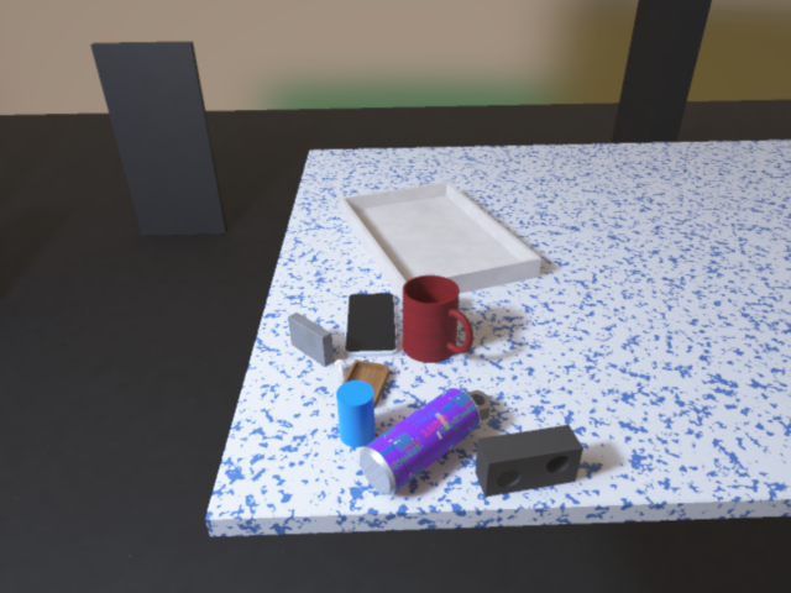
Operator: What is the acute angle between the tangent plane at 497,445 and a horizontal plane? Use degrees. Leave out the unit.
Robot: 0
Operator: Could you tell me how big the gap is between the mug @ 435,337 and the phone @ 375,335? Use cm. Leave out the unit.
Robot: 0.6
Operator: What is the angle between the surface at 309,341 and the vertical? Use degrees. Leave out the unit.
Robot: 0
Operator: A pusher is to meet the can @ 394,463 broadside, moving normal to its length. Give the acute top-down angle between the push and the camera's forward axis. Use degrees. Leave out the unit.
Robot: 44
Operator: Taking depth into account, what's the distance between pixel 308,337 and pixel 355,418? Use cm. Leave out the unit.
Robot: 17.3
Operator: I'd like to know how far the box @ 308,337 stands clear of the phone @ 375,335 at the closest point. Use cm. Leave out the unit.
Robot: 1.9
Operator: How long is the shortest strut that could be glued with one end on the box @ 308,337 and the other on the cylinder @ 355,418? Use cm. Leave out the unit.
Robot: 10.7
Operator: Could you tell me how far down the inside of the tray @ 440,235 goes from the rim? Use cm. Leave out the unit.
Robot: 2.8
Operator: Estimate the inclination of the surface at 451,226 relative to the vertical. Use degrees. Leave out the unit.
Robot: 90
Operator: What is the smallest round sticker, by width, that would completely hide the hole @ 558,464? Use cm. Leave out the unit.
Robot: 2.5
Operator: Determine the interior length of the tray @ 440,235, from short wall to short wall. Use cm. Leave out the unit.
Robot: 34.3
